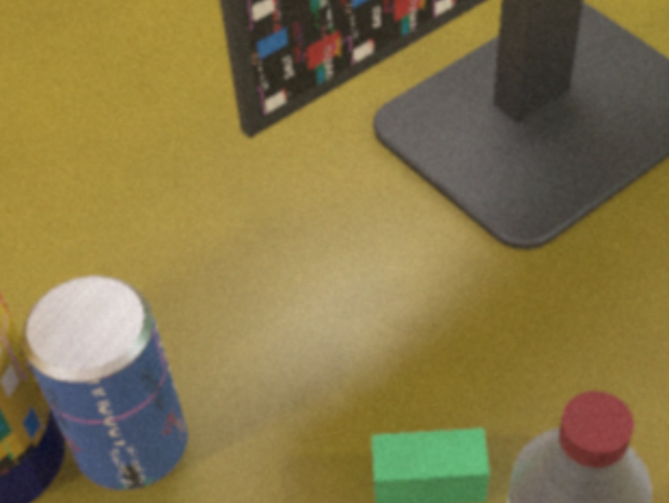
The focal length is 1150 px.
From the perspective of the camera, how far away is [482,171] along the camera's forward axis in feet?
2.622

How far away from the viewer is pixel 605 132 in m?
0.818

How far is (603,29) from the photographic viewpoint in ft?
2.917

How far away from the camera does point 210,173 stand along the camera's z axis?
2.702ft

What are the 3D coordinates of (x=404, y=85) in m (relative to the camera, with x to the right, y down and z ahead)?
(0.053, -0.124, 0.873)

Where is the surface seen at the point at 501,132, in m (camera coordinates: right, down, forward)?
(0.120, -0.085, 0.822)

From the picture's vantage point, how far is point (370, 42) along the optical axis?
0.649 meters

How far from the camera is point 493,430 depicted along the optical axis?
677mm

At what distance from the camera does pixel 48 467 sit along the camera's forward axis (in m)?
0.662

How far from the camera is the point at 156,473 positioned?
658 mm
